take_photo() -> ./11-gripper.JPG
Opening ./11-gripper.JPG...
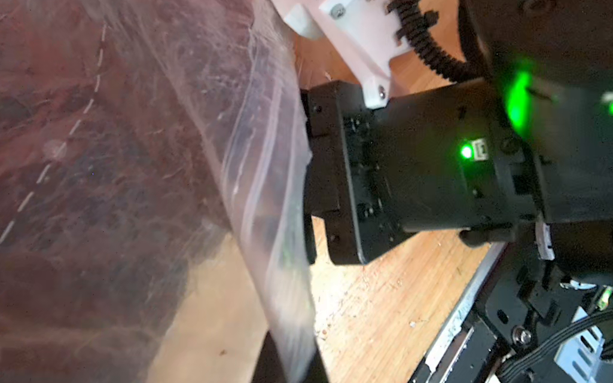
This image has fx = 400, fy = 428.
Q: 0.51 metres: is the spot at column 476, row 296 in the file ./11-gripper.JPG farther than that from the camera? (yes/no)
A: No
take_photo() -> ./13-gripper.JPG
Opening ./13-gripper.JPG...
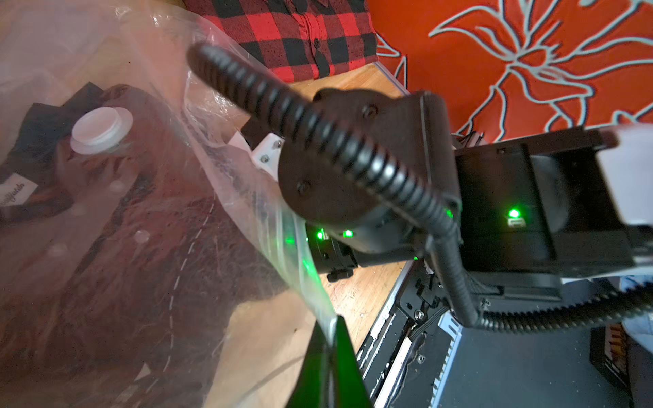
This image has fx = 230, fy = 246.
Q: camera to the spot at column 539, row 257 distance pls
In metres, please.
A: 0.081 metres
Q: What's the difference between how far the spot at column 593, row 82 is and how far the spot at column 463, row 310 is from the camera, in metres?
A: 0.278 metres
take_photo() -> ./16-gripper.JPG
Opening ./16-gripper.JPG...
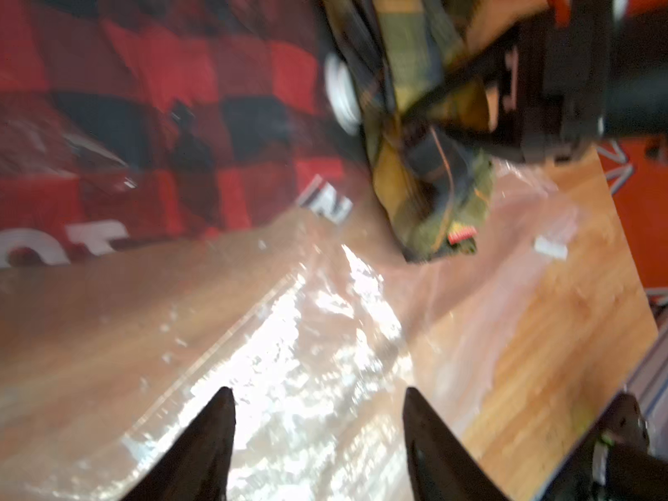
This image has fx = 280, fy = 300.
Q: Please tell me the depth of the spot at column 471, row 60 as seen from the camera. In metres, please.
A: 0.190 metres
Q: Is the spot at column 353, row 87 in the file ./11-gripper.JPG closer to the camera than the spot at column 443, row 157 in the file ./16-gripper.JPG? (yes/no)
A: Yes
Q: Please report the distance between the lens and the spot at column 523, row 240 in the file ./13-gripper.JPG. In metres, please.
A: 0.084 metres
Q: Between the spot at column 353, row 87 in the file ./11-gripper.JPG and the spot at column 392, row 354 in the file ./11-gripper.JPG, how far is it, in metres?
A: 0.201 metres
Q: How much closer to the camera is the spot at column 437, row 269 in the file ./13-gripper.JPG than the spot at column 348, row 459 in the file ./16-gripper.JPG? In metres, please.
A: 0.137 metres
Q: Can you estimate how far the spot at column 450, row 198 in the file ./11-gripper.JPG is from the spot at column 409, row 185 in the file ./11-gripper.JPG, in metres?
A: 0.015 metres
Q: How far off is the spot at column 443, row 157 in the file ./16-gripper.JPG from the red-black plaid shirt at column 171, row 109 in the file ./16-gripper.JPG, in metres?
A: 0.168 metres
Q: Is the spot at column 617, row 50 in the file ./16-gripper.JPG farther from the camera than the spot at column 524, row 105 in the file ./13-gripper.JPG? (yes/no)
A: No
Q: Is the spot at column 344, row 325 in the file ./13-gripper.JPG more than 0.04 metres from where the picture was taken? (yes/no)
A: Yes
